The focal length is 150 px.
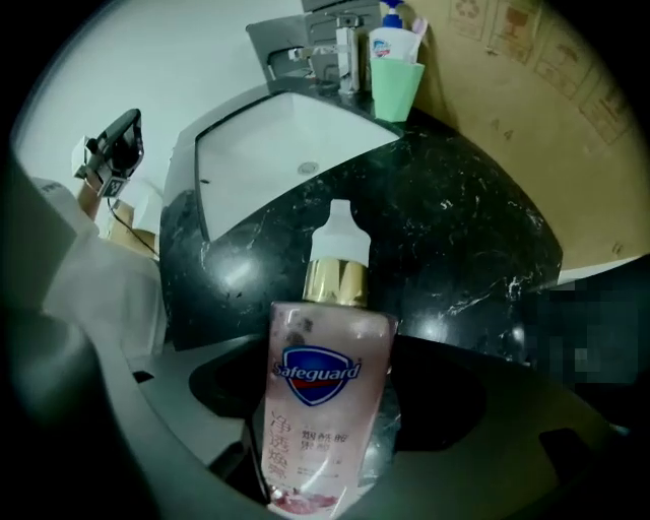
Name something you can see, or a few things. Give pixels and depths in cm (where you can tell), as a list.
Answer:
- basin (294, 152): 20.9 cm
- faucet (341, 52)
- green cup (395, 86)
- black counter (457, 223): 11.7 cm

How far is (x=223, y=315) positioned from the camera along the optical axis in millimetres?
116

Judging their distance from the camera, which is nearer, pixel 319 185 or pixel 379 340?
pixel 379 340

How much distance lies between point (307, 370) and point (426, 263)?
11.1 centimetres

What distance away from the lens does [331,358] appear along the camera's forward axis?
0.204 feet

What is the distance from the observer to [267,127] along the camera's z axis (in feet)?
0.87

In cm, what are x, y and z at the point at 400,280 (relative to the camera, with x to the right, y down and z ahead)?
(5.4, 1.5, 10.9)

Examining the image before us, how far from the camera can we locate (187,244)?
0.474ft

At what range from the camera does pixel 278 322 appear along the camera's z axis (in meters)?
0.07

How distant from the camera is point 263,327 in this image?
110 mm

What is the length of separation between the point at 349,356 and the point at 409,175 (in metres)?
0.17

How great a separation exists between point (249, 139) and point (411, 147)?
0.31 m

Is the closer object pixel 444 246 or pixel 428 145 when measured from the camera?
pixel 444 246

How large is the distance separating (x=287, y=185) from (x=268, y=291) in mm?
137

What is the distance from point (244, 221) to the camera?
0.14m

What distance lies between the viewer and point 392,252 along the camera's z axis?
11.6 cm

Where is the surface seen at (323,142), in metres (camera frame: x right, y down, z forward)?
(-0.008, -0.189, 0.209)

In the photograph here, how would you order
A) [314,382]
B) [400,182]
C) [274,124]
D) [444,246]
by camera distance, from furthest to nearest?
[274,124] > [400,182] > [444,246] > [314,382]
